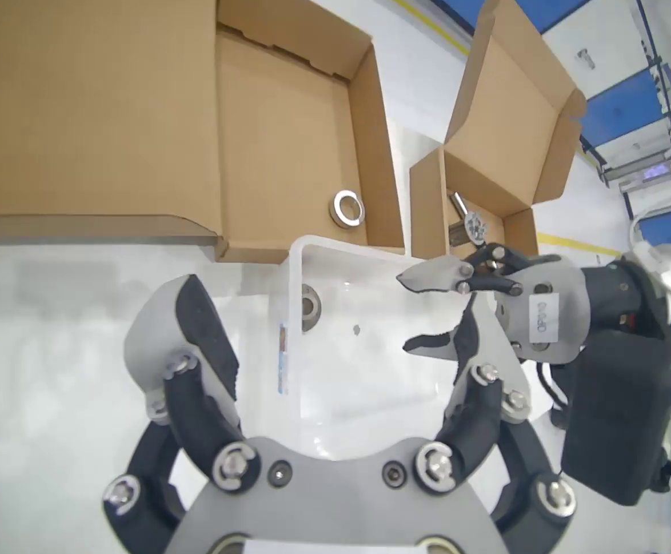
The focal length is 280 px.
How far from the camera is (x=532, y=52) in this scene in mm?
443

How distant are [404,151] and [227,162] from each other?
31.6cm

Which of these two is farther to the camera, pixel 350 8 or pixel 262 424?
pixel 350 8

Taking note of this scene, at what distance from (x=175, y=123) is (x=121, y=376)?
21.8cm

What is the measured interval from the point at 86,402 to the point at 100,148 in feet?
0.66

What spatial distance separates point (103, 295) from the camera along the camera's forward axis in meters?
0.23

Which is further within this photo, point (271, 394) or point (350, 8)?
point (350, 8)

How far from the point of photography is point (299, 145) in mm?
365

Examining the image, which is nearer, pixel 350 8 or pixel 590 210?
pixel 350 8

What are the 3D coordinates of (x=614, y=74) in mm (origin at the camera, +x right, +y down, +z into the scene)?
(2815, -2052, 2448)

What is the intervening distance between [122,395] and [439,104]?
217.8 centimetres

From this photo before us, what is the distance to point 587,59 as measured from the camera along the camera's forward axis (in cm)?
235.7

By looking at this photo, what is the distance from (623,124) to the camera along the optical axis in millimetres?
3051

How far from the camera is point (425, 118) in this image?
166.0 centimetres

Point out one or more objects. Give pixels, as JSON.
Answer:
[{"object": "clear bin", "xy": [293, 277]}]

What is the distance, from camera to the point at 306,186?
0.36 metres

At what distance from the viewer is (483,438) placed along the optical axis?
6.8 centimetres

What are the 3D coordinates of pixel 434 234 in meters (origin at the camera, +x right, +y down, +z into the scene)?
(0.147, -0.063, 0.408)
